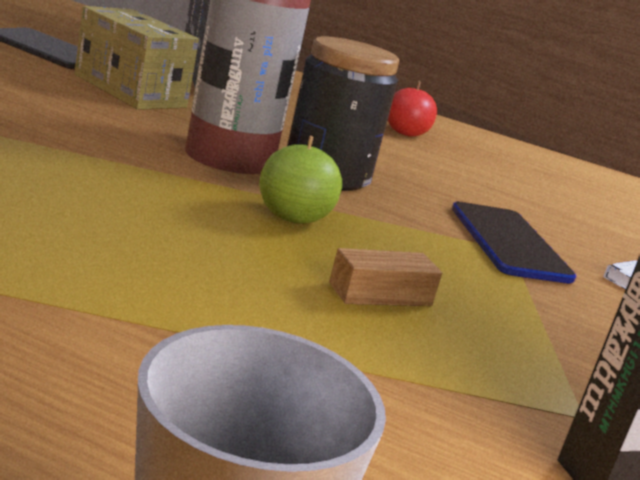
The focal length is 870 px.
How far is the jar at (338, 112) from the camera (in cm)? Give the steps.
Actual size ≈ 8.5 cm
Opposite edges: (296, 102), (385, 124)
Size in pixels = √((385 − 296)² + (124 − 102)²) = 92 px
Depth = focal length × actual size / size in pixels = 870 × 8.5 / 92 = 80.4 cm
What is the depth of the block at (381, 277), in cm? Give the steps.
Actual size ≈ 7.8 cm
Opposite edges: (330, 275), (439, 281)
Size in pixels = √((439 − 330)² + (281 − 275)²) = 109 px
Depth = focal length × actual size / size in pixels = 870 × 7.8 / 109 = 62.3 cm
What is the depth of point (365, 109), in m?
0.786
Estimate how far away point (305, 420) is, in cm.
31.7
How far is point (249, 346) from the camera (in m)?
0.314
